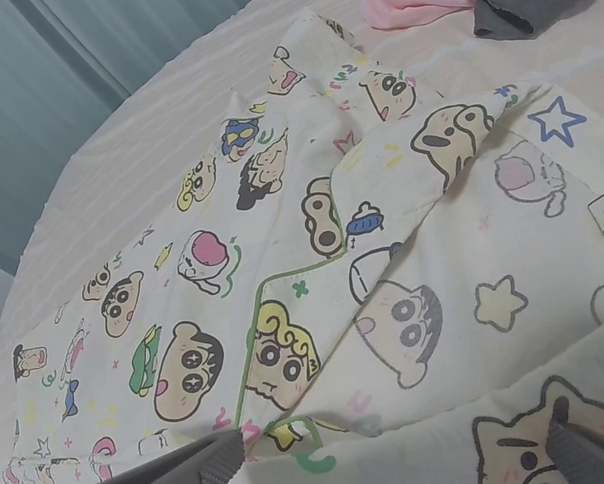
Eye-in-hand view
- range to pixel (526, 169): 0.122 m
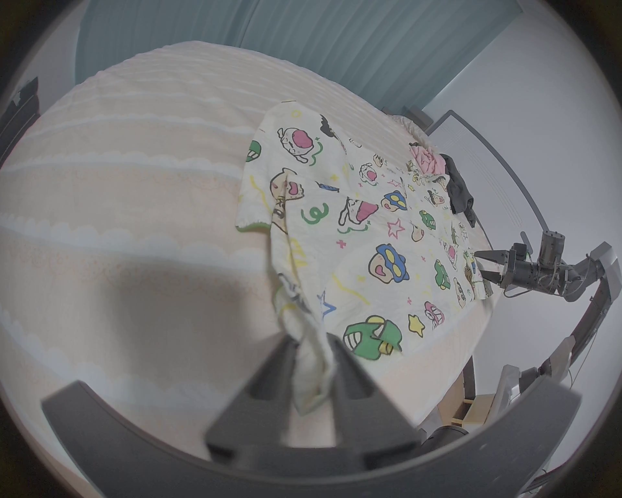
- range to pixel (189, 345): 0.064 m
